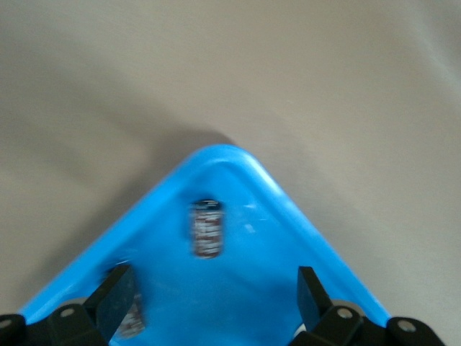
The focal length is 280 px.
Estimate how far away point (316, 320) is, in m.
0.12
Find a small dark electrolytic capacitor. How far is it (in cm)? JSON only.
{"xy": [207, 229], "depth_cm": 23.4}
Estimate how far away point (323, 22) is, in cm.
23.3
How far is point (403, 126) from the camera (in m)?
0.27
